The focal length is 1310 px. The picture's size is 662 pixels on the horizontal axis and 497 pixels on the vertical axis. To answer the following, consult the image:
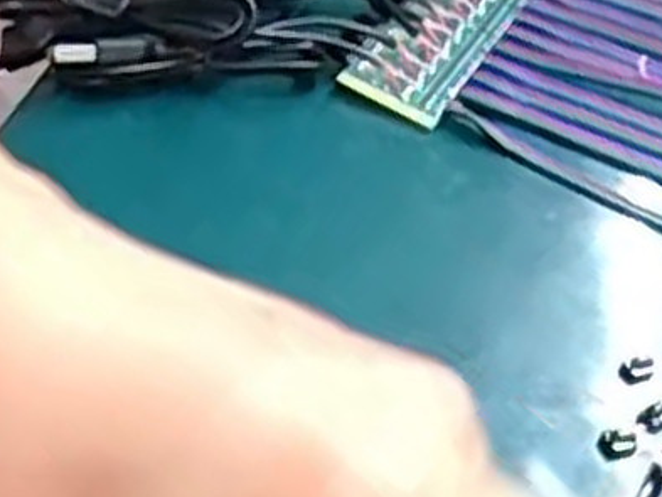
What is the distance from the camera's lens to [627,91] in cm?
41.4

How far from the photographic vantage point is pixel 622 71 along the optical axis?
0.421 meters

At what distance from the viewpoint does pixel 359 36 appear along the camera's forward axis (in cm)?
38.9

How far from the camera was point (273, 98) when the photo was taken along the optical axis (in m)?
0.386

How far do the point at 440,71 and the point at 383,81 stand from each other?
0.98 inches

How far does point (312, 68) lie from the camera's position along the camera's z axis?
1.271 feet

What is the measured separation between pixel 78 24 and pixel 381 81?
0.090 meters

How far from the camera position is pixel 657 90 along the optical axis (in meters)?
0.414

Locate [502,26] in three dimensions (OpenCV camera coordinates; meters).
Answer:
(0.057, -0.074, 0.437)

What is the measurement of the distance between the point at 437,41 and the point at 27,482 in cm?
27.5

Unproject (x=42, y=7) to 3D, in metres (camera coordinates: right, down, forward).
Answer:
(-0.085, -0.071, 0.379)

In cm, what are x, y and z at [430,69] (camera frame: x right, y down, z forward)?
(3.0, -5.4, 39.9)

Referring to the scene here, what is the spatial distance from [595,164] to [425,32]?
0.222 ft

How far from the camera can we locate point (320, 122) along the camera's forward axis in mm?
385

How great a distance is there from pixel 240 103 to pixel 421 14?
0.073 meters

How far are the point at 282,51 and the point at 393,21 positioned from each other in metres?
0.044

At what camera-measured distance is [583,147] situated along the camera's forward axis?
1.277 ft

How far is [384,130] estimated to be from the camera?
38.1 cm
